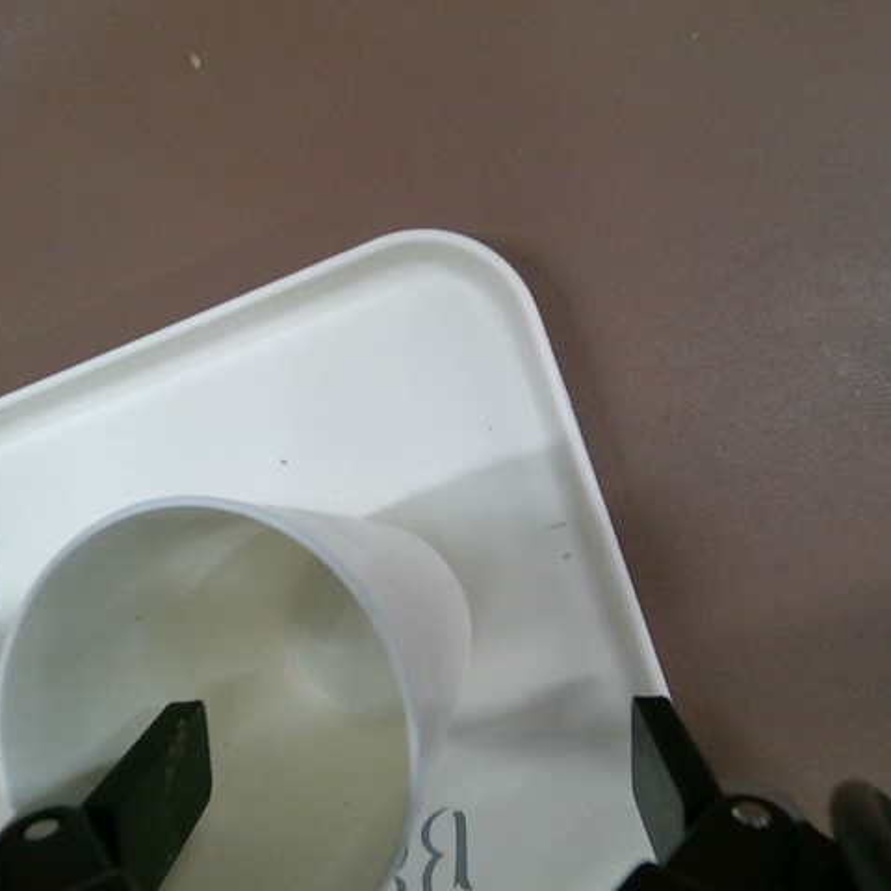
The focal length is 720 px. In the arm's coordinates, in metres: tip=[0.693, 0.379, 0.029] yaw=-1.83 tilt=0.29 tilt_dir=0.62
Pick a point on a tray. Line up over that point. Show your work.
Tray: pixel (381, 385)
Where the gripper would land: (445, 682)
Error right in the picture ~ -0.018 m
Error up in the picture ~ 0.079 m
Picture right, in the arm's axes = (cos(yaw), sin(yaw)) = (cos(-1.83), sin(-1.83)) = (-0.256, -0.967)
Picture up, in the arm's axes = (-sin(yaw), cos(yaw)) = (0.967, -0.256)
Move = error right * picture right + error up * picture up = -0.018 * (-0.256, -0.967) + 0.079 * (0.967, -0.256) = (0.081, -0.003) m
New position = tip + move = (0.693, 0.379) + (0.081, -0.003) = (0.774, 0.376) m
Distance to move = sqrt(0.081**2 + (-0.003)**2) = 0.081 m
Lined up before moving (within 0.02 m)? 0.081 >= 0.02, so no
